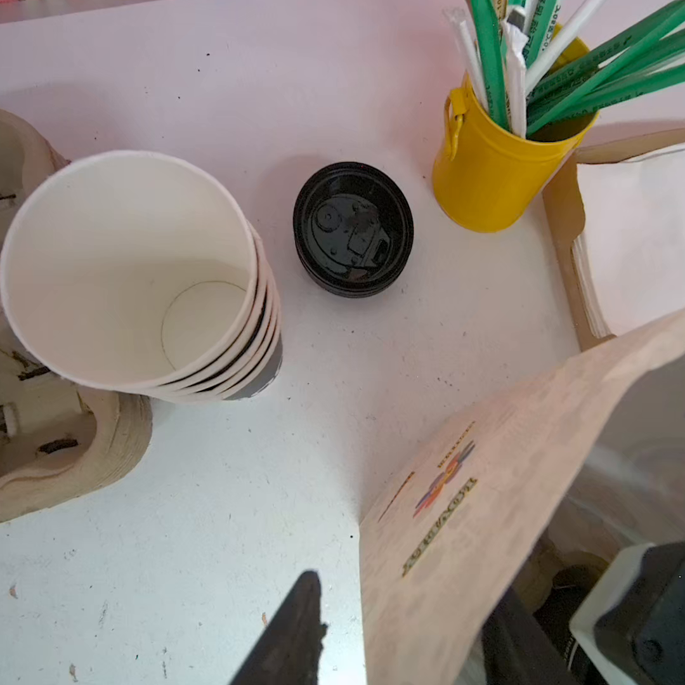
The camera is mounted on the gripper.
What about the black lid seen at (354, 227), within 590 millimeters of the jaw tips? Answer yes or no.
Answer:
yes
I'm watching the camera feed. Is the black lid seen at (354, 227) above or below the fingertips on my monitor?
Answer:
above
